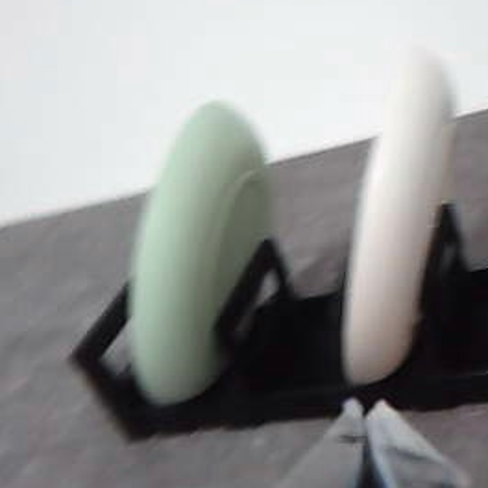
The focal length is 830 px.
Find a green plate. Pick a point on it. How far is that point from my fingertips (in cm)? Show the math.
Where the fingertips would meet: pixel (367, 429), depth ≈ 13.4 cm
Green plate: pixel (207, 211), depth ≈ 46.0 cm
Forward = object depth - fingertip depth = 46.0 - 13.4 = 32.6 cm
Right of the fingertips ≈ -8.8 cm
Down from the fingertips ≈ -5.8 cm
Distance = √(forward² + right² + down²) = √(32.6² + (-8.8)² + (-5.8)²) = 34.3 cm
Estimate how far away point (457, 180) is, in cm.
71.6
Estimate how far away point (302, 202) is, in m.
0.791
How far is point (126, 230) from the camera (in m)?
0.888
